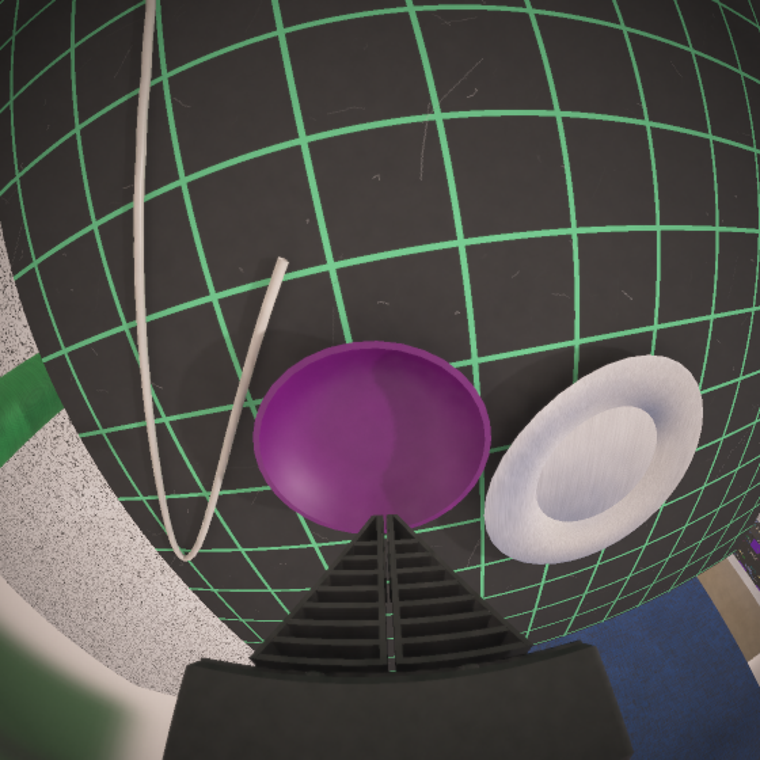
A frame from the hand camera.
> I want to touch point (493,293). How should I move, in my own frame? (Unit: mm) Just the number. Use signs: + is left and up and forward.
-51, 69, 69
> How much approach distance remains between the fingertips and the bowl at (372,436)? (Unit: mm) Just the number.
64
> Horizontal and vertical move so the jaws point at point (333,102)? (Unit: mm) Just the number. Use signs: + is left and up.
19, 153
> Going 52 millimeters along the direction the fingers point: short of the plate at (595,462) still? Yes or no?
yes
> how far ahead along the gripper direction is point (193,102)
(Unit: mm) Just the number.
68
